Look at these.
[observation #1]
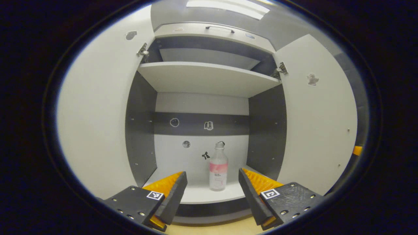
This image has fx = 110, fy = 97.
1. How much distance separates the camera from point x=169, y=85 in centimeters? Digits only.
38.0
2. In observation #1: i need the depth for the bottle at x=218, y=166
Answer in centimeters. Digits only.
27.5
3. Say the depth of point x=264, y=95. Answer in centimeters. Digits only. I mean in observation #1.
40.7
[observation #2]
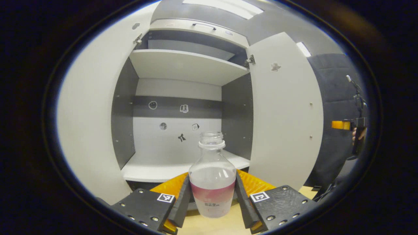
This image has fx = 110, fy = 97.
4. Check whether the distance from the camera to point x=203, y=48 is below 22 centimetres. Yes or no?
no
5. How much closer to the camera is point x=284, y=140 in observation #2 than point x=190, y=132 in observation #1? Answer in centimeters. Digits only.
22.6
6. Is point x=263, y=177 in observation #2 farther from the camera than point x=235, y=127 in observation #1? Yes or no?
no
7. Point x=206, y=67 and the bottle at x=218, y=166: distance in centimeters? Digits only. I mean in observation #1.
32.3
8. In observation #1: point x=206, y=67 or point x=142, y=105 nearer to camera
point x=206, y=67
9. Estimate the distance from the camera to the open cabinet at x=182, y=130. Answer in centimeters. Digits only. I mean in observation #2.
51.9
